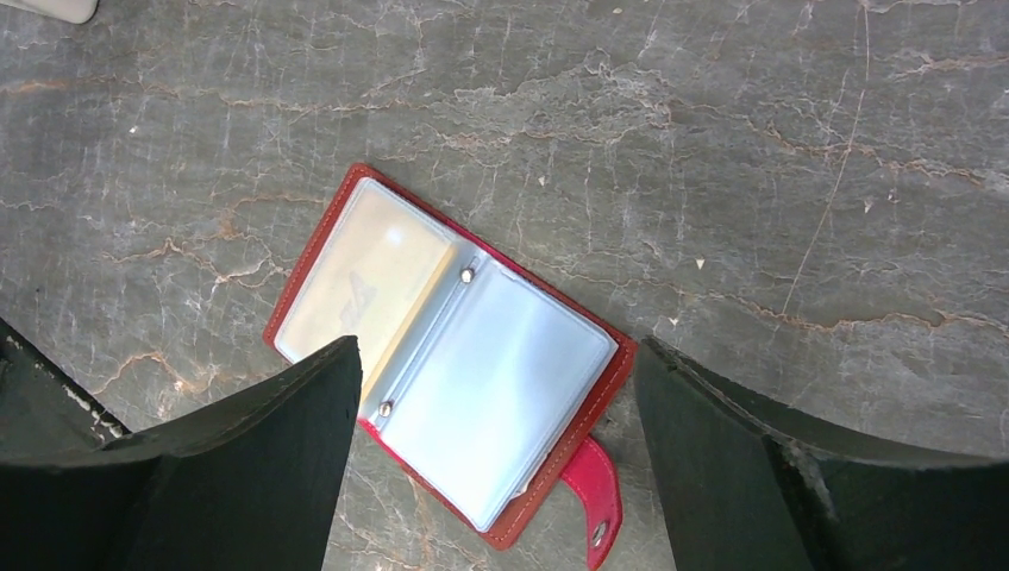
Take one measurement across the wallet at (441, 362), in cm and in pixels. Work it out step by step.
Actual span ≈ 17.7 cm
Edge pixels: (295, 265), (617, 479)
Span in pixels = √((617 - 295)² + (479 - 265)²) = 387 px
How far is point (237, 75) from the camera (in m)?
0.286
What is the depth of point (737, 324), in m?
0.188
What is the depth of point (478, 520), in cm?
20.7
